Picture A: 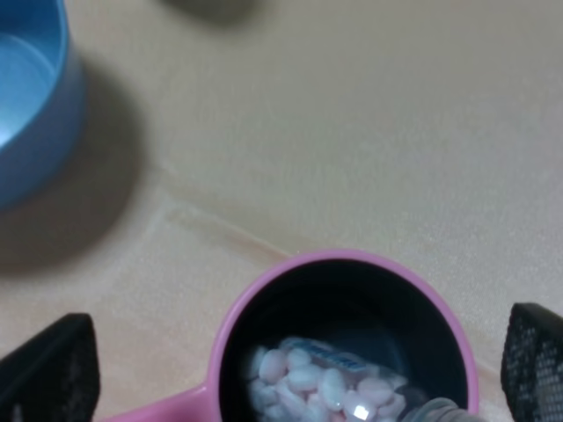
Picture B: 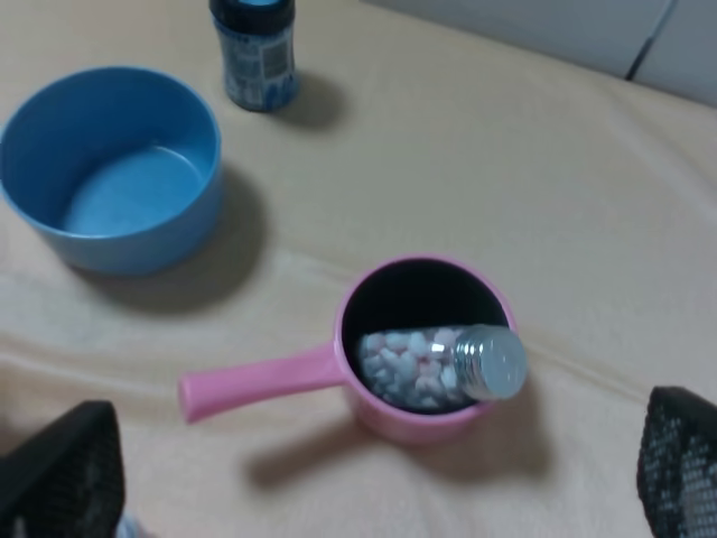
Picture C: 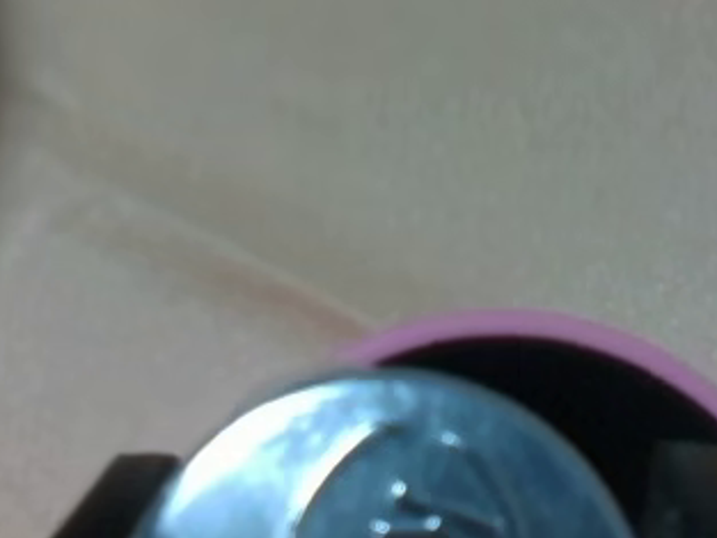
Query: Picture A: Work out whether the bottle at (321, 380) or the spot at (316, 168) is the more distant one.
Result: For the bottle at (321, 380) versus the spot at (316, 168), the deeper object is the spot at (316, 168).
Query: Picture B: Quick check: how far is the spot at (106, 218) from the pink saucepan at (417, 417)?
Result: A string stretched from the spot at (106, 218) to the pink saucepan at (417, 417) would measure 225 millimetres.
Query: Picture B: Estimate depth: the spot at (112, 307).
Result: The distance from the camera to the spot at (112, 307) is 375 millimetres.
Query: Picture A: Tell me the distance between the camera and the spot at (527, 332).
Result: From where the picture was taken, the spot at (527, 332) is about 101 millimetres away.
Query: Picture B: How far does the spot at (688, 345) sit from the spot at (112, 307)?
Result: The vector from the spot at (112, 307) to the spot at (688, 345) has a length of 323 millimetres.
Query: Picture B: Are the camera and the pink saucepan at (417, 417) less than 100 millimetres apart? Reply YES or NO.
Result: NO
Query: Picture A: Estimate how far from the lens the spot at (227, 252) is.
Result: The distance between the lens and the spot at (227, 252) is 229 millimetres.
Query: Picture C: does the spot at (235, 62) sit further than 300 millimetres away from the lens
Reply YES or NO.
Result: NO
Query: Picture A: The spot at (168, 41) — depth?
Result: The spot at (168, 41) has a depth from the camera of 258 millimetres.
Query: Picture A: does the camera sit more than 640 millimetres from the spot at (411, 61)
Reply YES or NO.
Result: NO
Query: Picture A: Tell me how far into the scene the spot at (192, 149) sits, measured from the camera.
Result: The spot at (192, 149) lies at roughly 242 millimetres from the camera.
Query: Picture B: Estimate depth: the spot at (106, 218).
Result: The image puts the spot at (106, 218) at a depth of 401 millimetres.
